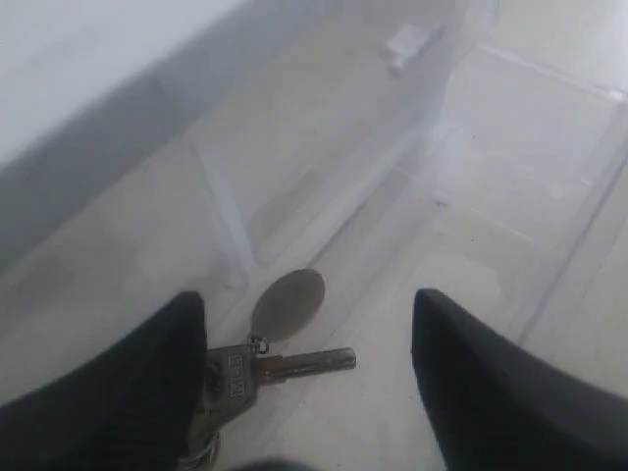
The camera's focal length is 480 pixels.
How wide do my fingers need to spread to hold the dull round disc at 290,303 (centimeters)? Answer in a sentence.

To grasp the dull round disc at 290,303, the gripper must open about 3.6cm.

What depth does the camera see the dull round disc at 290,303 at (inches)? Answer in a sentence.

The depth of the dull round disc at 290,303 is 12.3in.

